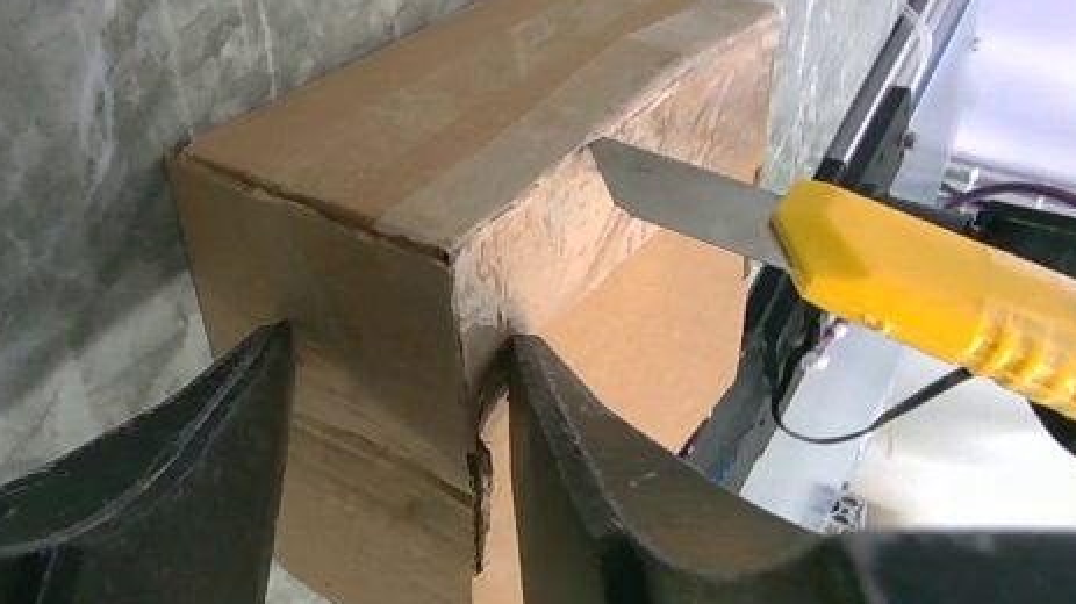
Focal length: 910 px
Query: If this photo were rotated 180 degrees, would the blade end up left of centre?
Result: yes
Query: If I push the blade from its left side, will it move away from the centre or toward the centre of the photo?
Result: away from the centre
